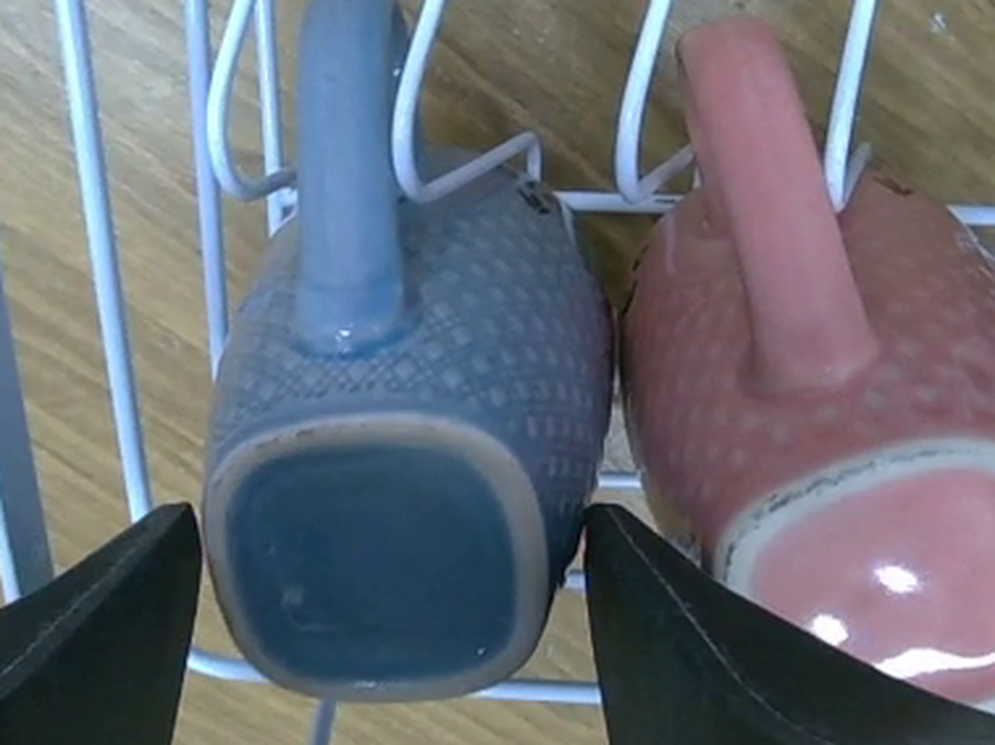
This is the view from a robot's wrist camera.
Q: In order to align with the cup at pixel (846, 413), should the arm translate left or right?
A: right
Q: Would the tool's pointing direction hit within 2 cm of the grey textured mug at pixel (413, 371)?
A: nope
